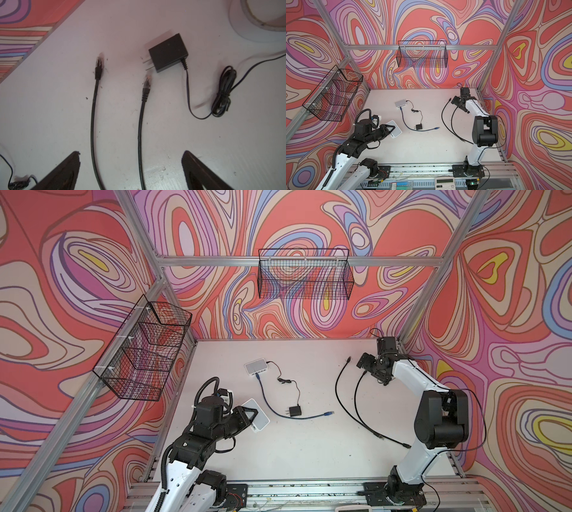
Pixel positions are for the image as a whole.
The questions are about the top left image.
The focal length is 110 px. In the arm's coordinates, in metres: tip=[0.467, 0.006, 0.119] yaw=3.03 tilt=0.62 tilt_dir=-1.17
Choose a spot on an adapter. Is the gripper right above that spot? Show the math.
Adapter: at (167, 52)
Going straight down, the gripper lands at: (146, 129)
Gap right in the image ≈ 0.037 m
Gap up in the image ≈ 0.116 m
Image right, in the arm's axes = (cos(yaw), sin(yaw)) = (cos(3.03), sin(3.03)) = (-0.994, 0.111)
Image up, in the arm's axes = (-sin(yaw), cos(yaw)) = (-0.111, -0.994)
Move = gap right × image right + gap up × image up = 0.037 × (-0.994, 0.111) + 0.116 × (-0.111, -0.994) = (-0.050, -0.111) m
Target = tip + move = (0.467, 0.006) + (-0.050, -0.111) = (0.417, -0.105) m
Distance to move = √((-0.050)² + (-0.111)²) = 0.122 m
Lined up (within 0.02 m)? 0.122 ≥ 0.02, so no
